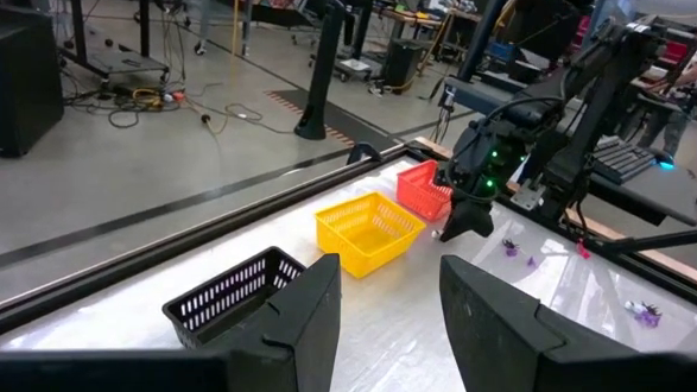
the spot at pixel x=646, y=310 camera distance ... 2 feet
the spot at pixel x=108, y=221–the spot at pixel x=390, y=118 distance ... 9 feet
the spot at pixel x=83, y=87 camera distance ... 9 feet
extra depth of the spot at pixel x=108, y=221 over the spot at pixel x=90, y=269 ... 4 feet
